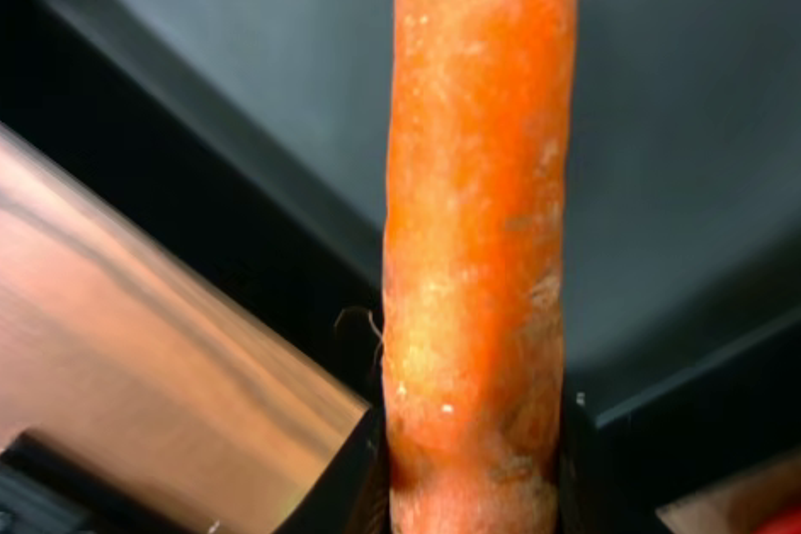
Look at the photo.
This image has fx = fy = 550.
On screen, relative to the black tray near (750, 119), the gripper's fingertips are lower.
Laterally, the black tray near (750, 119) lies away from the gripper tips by 79 mm to the right.
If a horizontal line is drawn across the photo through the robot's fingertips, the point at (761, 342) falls above it.
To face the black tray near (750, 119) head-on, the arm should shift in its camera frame up.
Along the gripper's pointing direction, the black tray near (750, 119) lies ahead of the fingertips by 86 mm.
